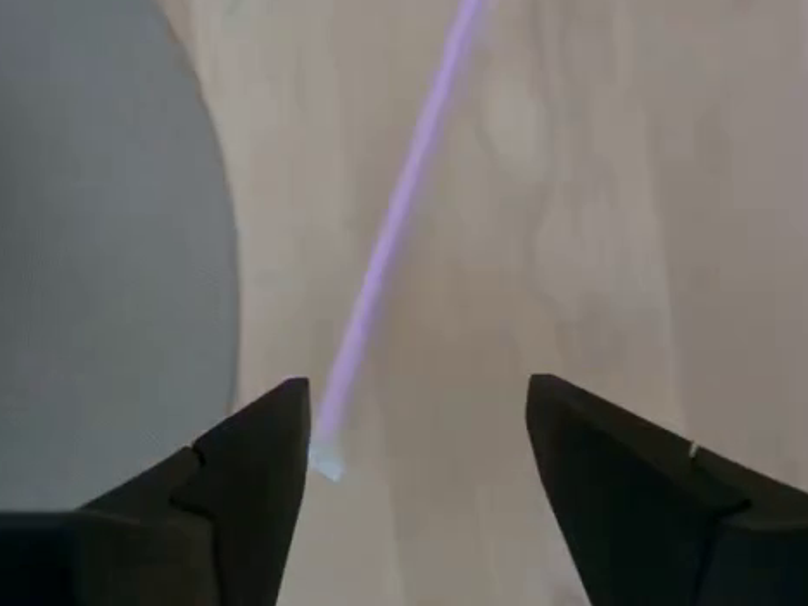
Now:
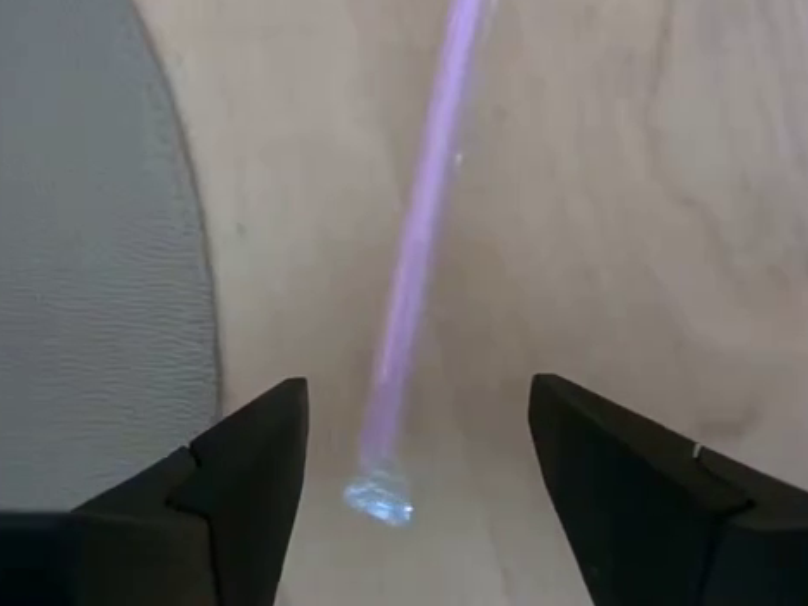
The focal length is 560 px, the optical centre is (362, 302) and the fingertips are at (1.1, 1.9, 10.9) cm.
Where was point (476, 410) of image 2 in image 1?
[399, 402]
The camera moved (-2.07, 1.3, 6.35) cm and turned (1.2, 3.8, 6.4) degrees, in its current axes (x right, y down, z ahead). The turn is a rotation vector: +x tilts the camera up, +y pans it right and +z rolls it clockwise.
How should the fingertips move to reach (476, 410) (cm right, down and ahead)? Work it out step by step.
In image 1: (399, 402)
Lens distortion: small
Without the rotation = (399, 402) rotated by (-1.2, -3.8, -6.4) degrees = (374, 411)
Disparity in x = 374 - 476 = -102 px
Pixels from centre = 374 - 362 = 12 px
Depth = (focal length · move right - pixels from centre · move ahead) / disparity = (560 · (-2.07) - 12 · 6.35) / (-102) = (-1159.2 - 76.2) / (-102) = -1235.4 / (-102) = 12.1 cm
Right of the camera = (x - centre x) · depth / focal length = (476 - 362) · 12.1 / 560 = 2.5 cm
Down from the camera = (y - centre y) · depth / focal length = (410 - 302) · 12.1 / 560 = 2.3 cm
Offset = (right, down, depth) - fingertips = (2.5, 2.3, 12.1) - (1.1, 1.9, 10.9) = (1.4, 0.4, 1.2) cm
Would the fingertips close on that exact spot? maybe
